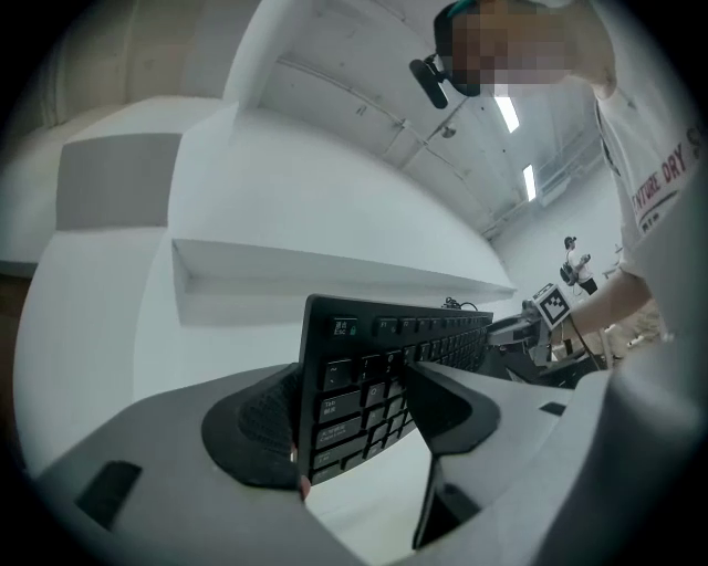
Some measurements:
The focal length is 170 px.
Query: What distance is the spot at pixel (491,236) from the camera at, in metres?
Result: About 3.747 m.
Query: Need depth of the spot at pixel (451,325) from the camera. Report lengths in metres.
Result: About 0.118 m.
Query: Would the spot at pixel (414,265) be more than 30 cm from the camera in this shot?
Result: Yes.
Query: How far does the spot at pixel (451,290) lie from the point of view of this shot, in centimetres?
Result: About 117.9 cm.
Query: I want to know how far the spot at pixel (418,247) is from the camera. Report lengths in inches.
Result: About 33.2 in.
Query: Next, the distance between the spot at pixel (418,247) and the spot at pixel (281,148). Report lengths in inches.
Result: About 34.9 in.
